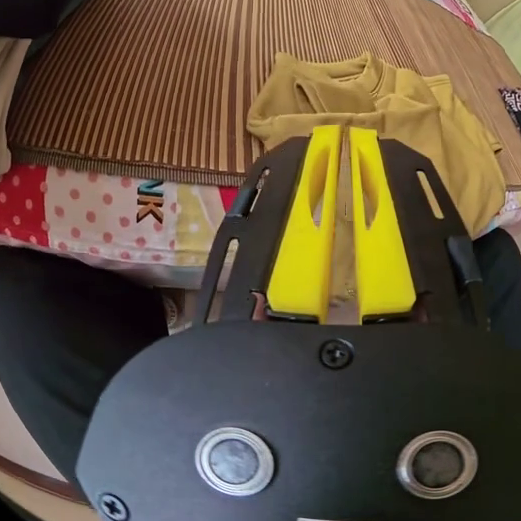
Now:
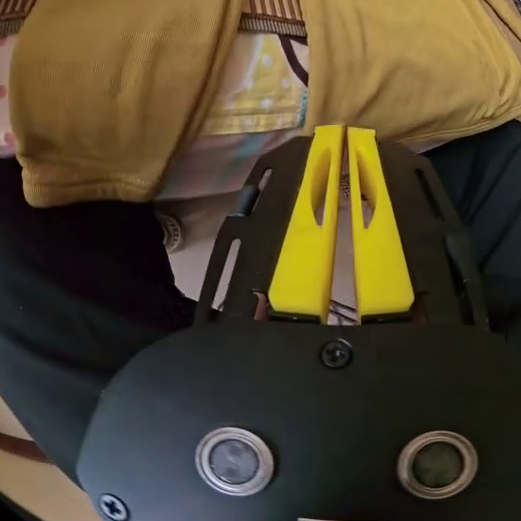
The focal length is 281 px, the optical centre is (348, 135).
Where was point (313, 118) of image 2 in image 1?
hidden
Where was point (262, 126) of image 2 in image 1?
hidden
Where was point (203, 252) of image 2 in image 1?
hidden
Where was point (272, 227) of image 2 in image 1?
on the gripper
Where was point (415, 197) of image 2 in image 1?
on the gripper
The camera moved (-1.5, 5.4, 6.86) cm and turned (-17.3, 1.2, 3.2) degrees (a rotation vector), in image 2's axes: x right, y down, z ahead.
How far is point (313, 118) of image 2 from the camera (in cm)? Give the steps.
Match in image 1: hidden, so can't triangulate
Depth by eye: about 23.1 cm
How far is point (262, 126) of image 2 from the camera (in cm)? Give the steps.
Match in image 1: hidden, so can't triangulate
Depth by eye: about 21.6 cm
